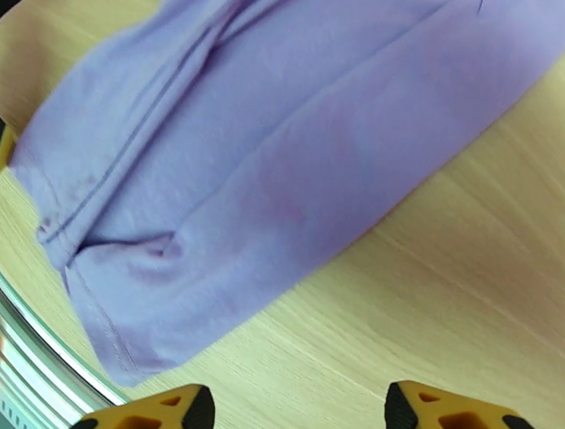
Q1. Measure how far the spot at x=247, y=318 and the spot at x=123, y=211 are from each other.
Options: 18.6 cm | 9.6 cm | 2.6 cm | 4.9 cm
A1. 9.6 cm

Q2. Looking at this photo, what's the depth of the spot at x=157, y=269?
Options: 57.4 cm | 32.8 cm | 18.7 cm
A2. 18.7 cm

Q3. The spot at x=81, y=397 — depth?
Options: 19.5 cm | 33.3 cm
A3. 19.5 cm

Q4. The spot at x=81, y=397 and the spot at x=186, y=113: distance?
Options: 14.6 cm | 21.8 cm
A4. 21.8 cm

Q5. Tell me how far into the scene the spot at x=247, y=318 sits, measured from the camera.
Options: 8.9 cm | 39.1 cm | 18.6 cm
A5. 18.6 cm

Q6. How far is the spot at x=123, y=211 from where the picture was taken?
Options: 10.1 cm | 18.7 cm
A6. 18.7 cm

Q7. how far away is the spot at x=415, y=42 from the spot at x=157, y=269
Options: 20.5 cm | 34.2 cm
A7. 20.5 cm

